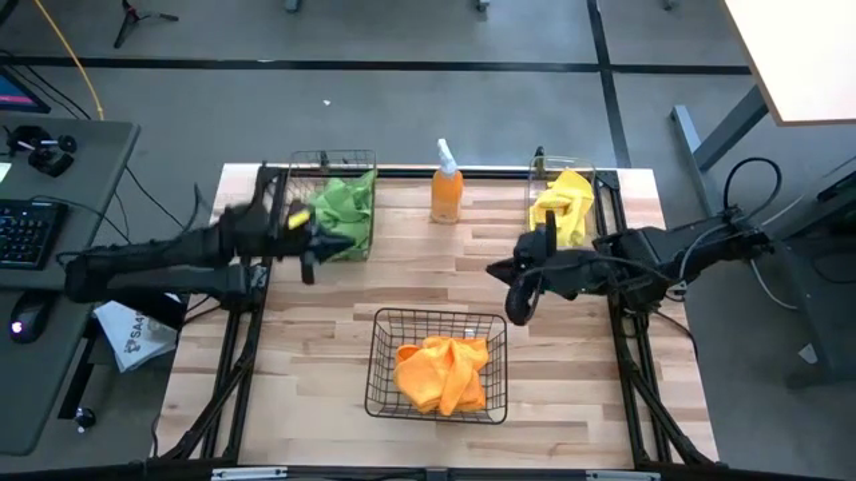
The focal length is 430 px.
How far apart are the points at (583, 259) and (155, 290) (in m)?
0.80
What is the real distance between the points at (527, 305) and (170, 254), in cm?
61.2
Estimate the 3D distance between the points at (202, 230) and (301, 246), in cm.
17.3
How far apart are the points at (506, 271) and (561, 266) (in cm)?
14.7
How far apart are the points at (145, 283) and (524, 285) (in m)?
0.71
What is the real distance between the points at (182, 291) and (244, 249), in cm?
22.3
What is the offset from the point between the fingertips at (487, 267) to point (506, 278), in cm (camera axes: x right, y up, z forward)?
2.8, -1.6, -3.1
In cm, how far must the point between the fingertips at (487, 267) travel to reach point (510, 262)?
4.9
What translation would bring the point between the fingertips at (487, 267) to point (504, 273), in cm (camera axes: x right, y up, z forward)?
2.3, -0.6, -4.5
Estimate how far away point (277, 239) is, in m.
0.77
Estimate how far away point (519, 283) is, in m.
0.69
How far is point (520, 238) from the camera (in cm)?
66.2
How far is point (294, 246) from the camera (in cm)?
78.3
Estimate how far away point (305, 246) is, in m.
0.79
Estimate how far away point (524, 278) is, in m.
0.68
